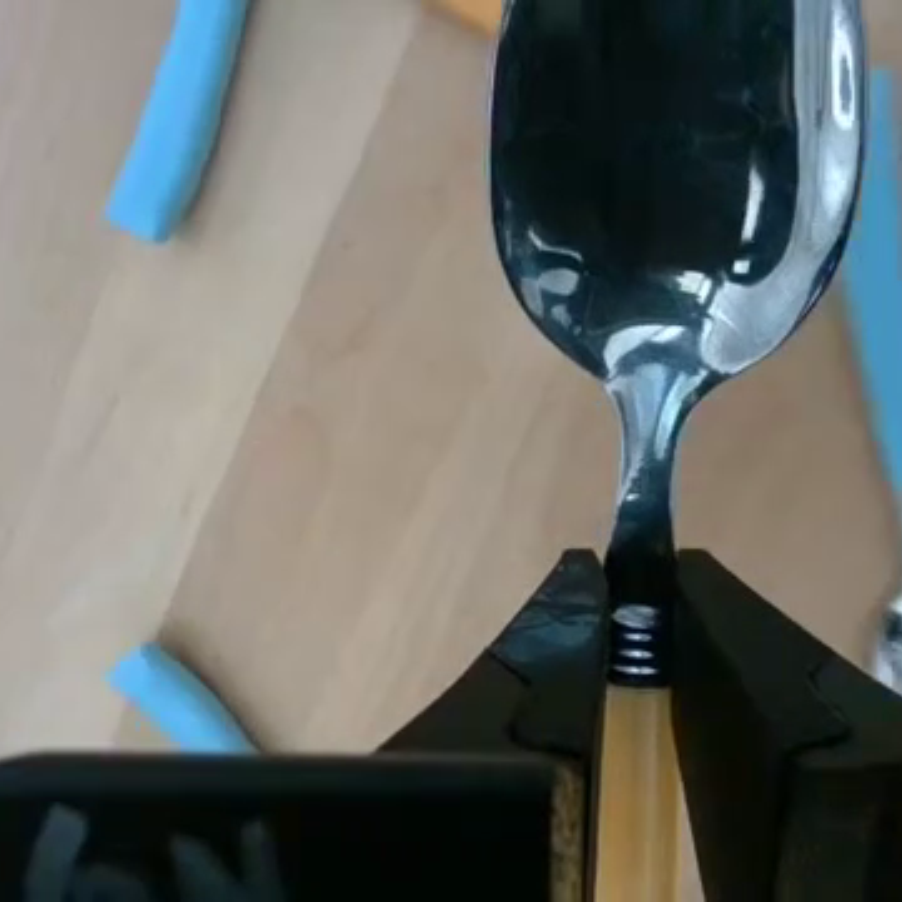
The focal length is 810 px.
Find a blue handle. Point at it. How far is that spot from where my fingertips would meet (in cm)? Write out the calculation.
Where the fingertips would meet: pixel (623, 599), depth ≈ 11.0 cm
Blue handle: pixel (159, 176), depth ≈ 18.3 cm
Forward = object depth - fingertip depth = 18.3 - 11.0 = 7.3 cm
Right of the fingertips ≈ -9.8 cm
Down from the fingertips ≈ -8.3 cm
Total distance = √(forward² + right² + down²) = √(7.3² + (-9.8)² + (-8.3)²) = 14.8 cm
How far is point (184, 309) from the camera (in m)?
0.20
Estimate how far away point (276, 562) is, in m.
0.21
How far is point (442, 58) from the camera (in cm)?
18.0
